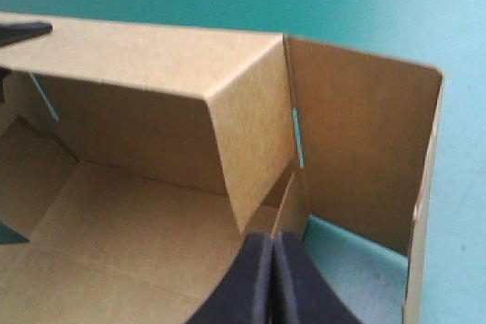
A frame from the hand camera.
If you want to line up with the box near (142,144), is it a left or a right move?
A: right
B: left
B
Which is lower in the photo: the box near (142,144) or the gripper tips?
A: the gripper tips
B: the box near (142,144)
A
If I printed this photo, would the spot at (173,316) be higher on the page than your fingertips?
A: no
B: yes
A
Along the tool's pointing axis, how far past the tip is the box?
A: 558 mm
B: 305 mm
B
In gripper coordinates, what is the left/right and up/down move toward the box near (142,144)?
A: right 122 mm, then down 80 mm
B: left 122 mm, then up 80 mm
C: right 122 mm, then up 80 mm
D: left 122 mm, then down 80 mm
D
